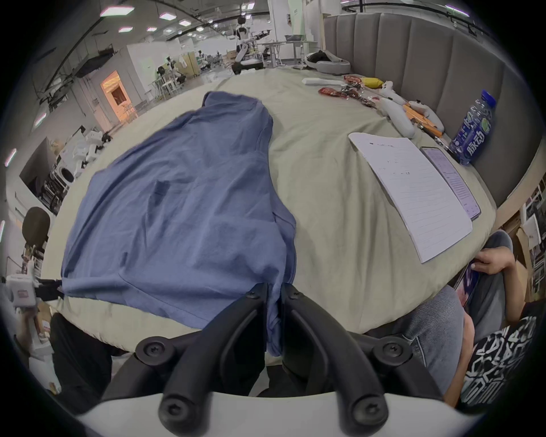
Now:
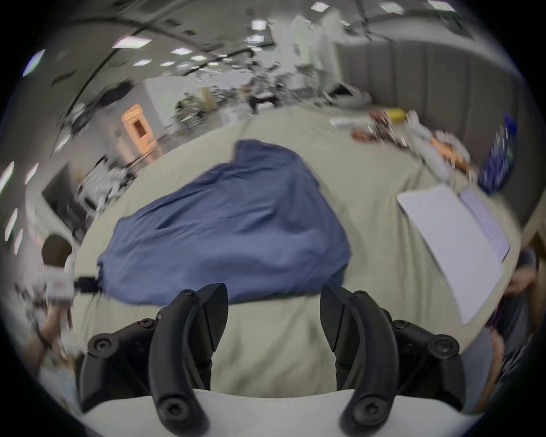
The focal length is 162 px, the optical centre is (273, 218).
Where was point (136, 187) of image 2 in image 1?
[110, 147]
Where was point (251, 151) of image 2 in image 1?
[218, 100]
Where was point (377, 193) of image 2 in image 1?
[329, 131]
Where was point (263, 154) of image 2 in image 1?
[230, 102]
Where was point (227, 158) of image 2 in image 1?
[197, 109]
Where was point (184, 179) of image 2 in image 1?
[156, 131]
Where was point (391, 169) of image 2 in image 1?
[350, 117]
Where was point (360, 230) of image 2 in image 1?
[305, 156]
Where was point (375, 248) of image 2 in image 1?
[318, 170]
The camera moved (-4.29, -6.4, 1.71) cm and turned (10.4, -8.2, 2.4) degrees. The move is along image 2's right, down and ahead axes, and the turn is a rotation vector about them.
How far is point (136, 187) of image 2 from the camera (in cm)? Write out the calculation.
Same point in image 1: (110, 147)
Lens distortion: too large to triangulate
Depth ≈ 66.6 cm
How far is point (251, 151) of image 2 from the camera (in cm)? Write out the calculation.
Same point in image 1: (218, 100)
Lens distortion: too large to triangulate
Depth ≈ 37.0 cm
